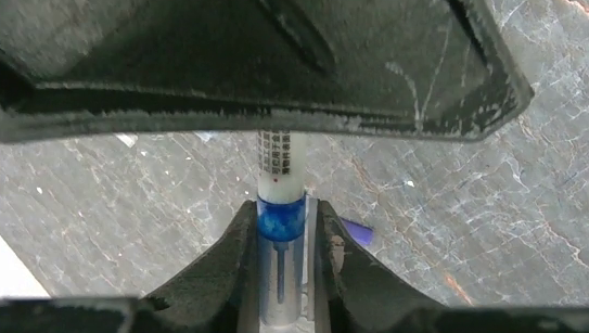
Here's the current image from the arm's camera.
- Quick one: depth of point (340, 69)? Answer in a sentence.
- It's 74 mm away.
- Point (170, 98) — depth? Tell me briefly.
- 70 mm.
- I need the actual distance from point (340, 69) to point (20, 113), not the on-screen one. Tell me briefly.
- About 46 mm.
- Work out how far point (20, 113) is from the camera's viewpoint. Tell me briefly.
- Looks like 60 mm.
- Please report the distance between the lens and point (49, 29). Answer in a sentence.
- It's roughly 61 mm from the lens.
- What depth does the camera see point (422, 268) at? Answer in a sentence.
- The camera is 345 mm from point (422, 268).
